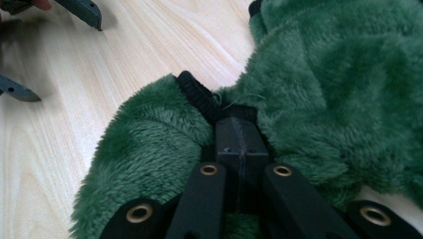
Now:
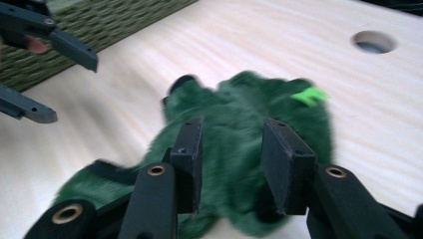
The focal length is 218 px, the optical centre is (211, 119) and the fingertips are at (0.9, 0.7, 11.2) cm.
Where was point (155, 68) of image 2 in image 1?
out of view
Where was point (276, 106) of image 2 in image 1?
out of view
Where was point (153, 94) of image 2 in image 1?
[229, 1]
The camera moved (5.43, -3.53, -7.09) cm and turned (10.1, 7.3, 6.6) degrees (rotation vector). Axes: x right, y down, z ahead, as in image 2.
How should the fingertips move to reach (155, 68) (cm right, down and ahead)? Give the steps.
Same point in image 1: out of view, so can't triangulate
Depth ≈ 30.0 cm
Right of the camera = (x - centre x) * depth / focal length = (155 - 211) * 30.0 / 218 = -7.7 cm
Down from the camera = (y - centre y) * depth / focal length = (68 - 119) * 30.0 / 218 = -7.0 cm
From the fingertips = (right, down, depth) - fingertips = (-7.7, -7.0, 30.0) - (0.9, 0.7, 11.2) = (-8.6, -7.7, 18.8) cm
If I closed now, would that point be between the fingertips? no
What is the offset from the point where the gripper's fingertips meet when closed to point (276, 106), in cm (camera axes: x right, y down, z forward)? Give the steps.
Same point in image 1: out of view, so can't triangulate
Depth ≈ 19.2 cm
Right of the camera = (x - centre x) * depth / focal length = (276 - 211) * 19.2 / 218 = 5.7 cm
Down from the camera = (y - centre y) * depth / focal length = (106 - 119) * 19.2 / 218 = -1.1 cm
From the fingertips = (right, down, depth) - fingertips = (5.7, -1.1, 19.2) - (0.9, 0.7, 11.2) = (4.8, -1.8, 8.0) cm
If I closed now, would that point be between the fingertips? no
